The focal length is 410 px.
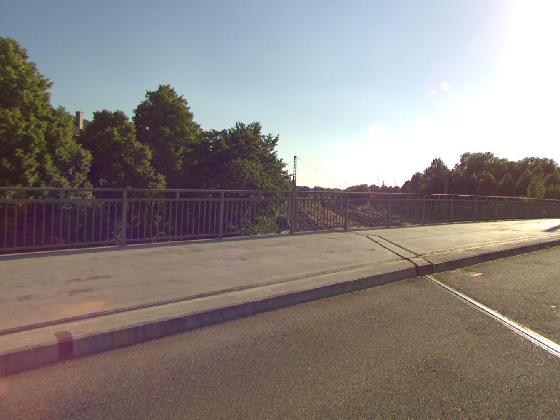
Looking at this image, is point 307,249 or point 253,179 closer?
point 307,249

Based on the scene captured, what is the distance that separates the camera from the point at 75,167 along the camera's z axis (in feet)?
118

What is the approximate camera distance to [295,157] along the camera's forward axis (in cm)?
6424

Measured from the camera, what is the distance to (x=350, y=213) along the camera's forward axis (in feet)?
44.0

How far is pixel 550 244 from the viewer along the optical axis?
12224 mm

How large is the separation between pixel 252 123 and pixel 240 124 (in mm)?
1207

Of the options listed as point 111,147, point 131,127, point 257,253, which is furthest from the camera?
point 131,127

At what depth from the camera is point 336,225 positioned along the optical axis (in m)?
13.0

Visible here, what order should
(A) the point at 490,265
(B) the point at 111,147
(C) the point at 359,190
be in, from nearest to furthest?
(A) the point at 490,265, (C) the point at 359,190, (B) the point at 111,147

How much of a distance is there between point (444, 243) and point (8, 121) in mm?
25611

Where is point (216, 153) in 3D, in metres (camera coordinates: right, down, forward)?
(-5.08, -4.31, 32.60)

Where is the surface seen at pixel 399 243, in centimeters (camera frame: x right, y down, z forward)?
(293, 78, 1020)

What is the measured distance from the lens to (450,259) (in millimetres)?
8341

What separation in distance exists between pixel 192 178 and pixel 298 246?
25754 mm

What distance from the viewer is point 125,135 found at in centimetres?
3727

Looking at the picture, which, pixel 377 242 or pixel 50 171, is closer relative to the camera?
pixel 377 242

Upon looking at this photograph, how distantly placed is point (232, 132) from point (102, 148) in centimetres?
1201

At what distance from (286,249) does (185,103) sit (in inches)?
1731

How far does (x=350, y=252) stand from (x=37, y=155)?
86.3 ft

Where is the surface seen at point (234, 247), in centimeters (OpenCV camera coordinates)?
(-95, 76, 866)

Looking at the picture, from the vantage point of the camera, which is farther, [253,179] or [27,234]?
[253,179]

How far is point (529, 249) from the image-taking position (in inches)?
443

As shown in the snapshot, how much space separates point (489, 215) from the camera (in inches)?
812
